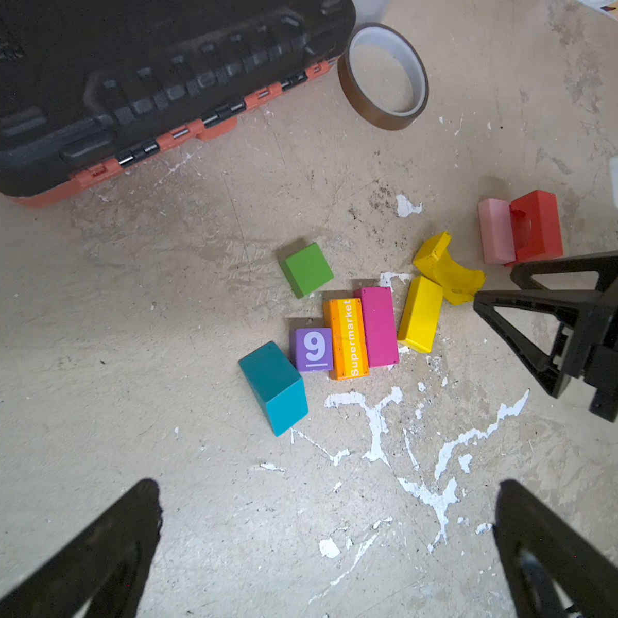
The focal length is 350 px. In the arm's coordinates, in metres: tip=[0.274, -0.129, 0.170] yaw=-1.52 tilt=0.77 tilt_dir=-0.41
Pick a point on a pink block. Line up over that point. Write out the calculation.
Pink block: pixel (376, 297)
Spot straight below the gripper: (230, 433)
Gap right in the image ≈ 0.108 m
Gap up in the image ≈ 0.095 m
Image right, in the arm's axes = (cos(yaw), sin(yaw)) = (cos(-1.52), sin(-1.52)) = (0.051, -0.999)
Image up, in the arm's axes = (-sin(yaw), cos(yaw)) = (0.999, 0.051)
Move = gap right × image right + gap up × image up = 0.108 × (0.051, -0.999) + 0.095 × (0.999, 0.051) = (0.100, -0.103) m
New position = tip + move = (0.274, -0.129) + (0.100, -0.103) = (0.374, -0.232) m
Distance to move = √(0.100² + (-0.103)²) = 0.144 m
Lined up before the move (within 0.02 m)? 0.144 ≥ 0.02, so no
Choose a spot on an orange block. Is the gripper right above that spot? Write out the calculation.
Orange block: pixel (342, 312)
Spot straight below the gripper: (230, 433)
Gap right in the image ≈ 0.077 m
Gap up in the image ≈ 0.081 m
Image right, in the arm's axes = (cos(yaw), sin(yaw)) = (cos(-1.52), sin(-1.52)) = (0.051, -0.999)
Image up, in the arm's axes = (-sin(yaw), cos(yaw)) = (0.999, 0.051)
Move = gap right × image right + gap up × image up = 0.077 × (0.051, -0.999) + 0.081 × (0.999, 0.051) = (0.085, -0.073) m
New position = tip + move = (0.274, -0.129) + (0.085, -0.073) = (0.359, -0.202) m
Distance to move = √(0.085² + (-0.073)²) = 0.112 m
Lined up (within 0.02 m)? 0.112 ≥ 0.02, so no
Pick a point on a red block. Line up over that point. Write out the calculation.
Red block: pixel (537, 241)
Spot straight below the gripper: (230, 433)
Gap right in the image ≈ 0.277 m
Gap up in the image ≈ 0.157 m
Image right, in the arm's axes = (cos(yaw), sin(yaw)) = (cos(-1.52), sin(-1.52)) = (0.051, -0.999)
Image up, in the arm's axes = (-sin(yaw), cos(yaw)) = (0.999, 0.051)
Move = gap right × image right + gap up × image up = 0.277 × (0.051, -0.999) + 0.157 × (0.999, 0.051) = (0.171, -0.269) m
New position = tip + move = (0.274, -0.129) + (0.171, -0.269) = (0.445, -0.398) m
Distance to move = √(0.171² + (-0.269)²) = 0.319 m
Lined up before the move (within 0.02 m)? 0.319 ≥ 0.02, so no
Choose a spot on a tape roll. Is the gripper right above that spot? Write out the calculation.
Tape roll: pixel (376, 35)
Spot straight below the gripper: (230, 433)
Gap right in the image ≈ 0.115 m
Gap up in the image ≈ 0.336 m
Image right, in the arm's axes = (cos(yaw), sin(yaw)) = (cos(-1.52), sin(-1.52)) = (0.051, -0.999)
Image up, in the arm's axes = (-sin(yaw), cos(yaw)) = (0.999, 0.051)
Move = gap right × image right + gap up × image up = 0.115 × (0.051, -0.999) + 0.336 × (0.999, 0.051) = (0.342, -0.098) m
New position = tip + move = (0.274, -0.129) + (0.342, -0.098) = (0.616, -0.227) m
Distance to move = √(0.342² + (-0.098)²) = 0.356 m
Lined up (within 0.02 m)? 0.356 ≥ 0.02, so no
